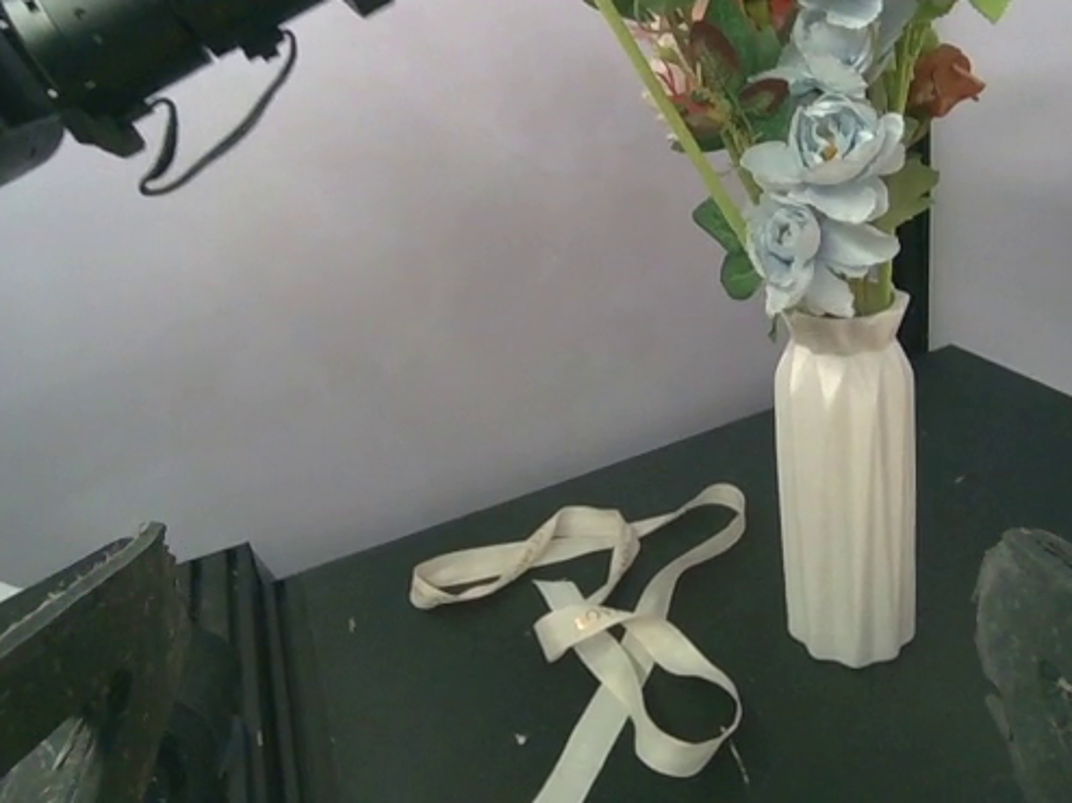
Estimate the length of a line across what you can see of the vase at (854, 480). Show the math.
Actual size ≈ 7.7 cm
Opposite edges: (780, 480), (914, 480)
Apparent size = 914 - 780 = 134 px
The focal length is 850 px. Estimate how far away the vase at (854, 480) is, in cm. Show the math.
Depth = focal length * actual size / apparent size = 850 * 7.7 / 134 = 48.8 cm
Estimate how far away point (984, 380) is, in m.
0.84
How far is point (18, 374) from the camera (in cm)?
65.3
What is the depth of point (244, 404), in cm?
72.3
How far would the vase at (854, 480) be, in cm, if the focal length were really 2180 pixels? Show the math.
Depth = focal length * actual size / apparent size = 2180 * 7.7 / 134 = 125.3 cm
